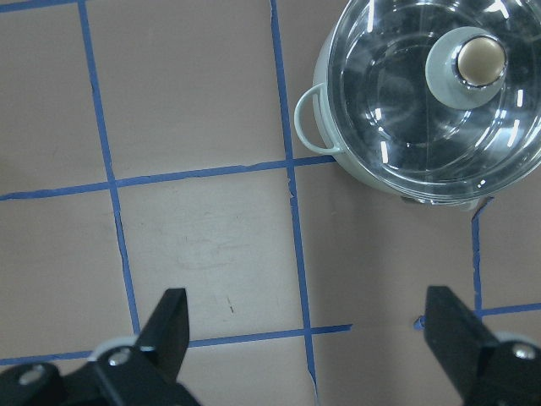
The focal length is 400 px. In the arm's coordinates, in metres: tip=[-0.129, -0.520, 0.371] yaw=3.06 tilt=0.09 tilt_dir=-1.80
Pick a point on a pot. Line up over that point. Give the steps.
Pot: at (325, 139)
Where the gripper would land: (289, 198)
Gap right in the image ≈ 0.041 m
Gap up in the image ≈ 0.074 m
Image right, in the arm's axes = (cos(yaw), sin(yaw)) = (cos(3.06), sin(3.06)) = (-0.997, 0.082)
Image up, in the arm's axes = (-sin(yaw), cos(yaw)) = (-0.082, -0.997)
Move = gap right × image right + gap up × image up = 0.041 × (-0.997, 0.082) + 0.074 × (-0.082, -0.997) = (-0.047, -0.070) m
Target = tip + move = (-0.129, -0.520) + (-0.047, -0.070) = (-0.176, -0.590) m
Length of the move = √((-0.047)² + (-0.070)²) = 0.084 m
Lined up to begin with (within 0.02 m)? 0.084 ≥ 0.02, so no
